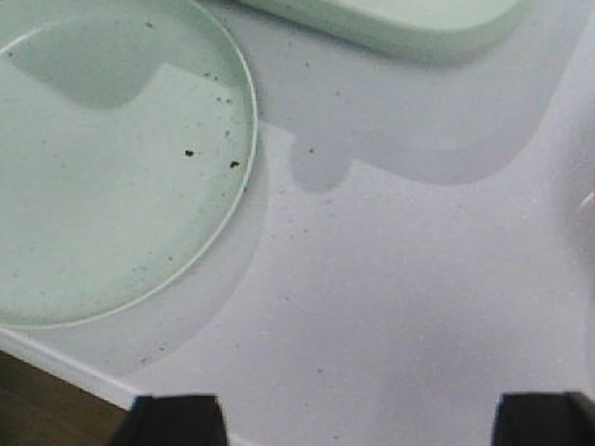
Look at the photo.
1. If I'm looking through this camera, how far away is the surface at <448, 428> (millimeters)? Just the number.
313
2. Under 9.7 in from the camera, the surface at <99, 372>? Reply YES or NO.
NO
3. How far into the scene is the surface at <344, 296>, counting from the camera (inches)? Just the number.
13.4
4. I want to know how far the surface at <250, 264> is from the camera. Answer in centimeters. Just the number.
35.4
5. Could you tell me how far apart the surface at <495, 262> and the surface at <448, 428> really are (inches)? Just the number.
3.0
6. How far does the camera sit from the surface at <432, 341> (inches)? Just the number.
12.9
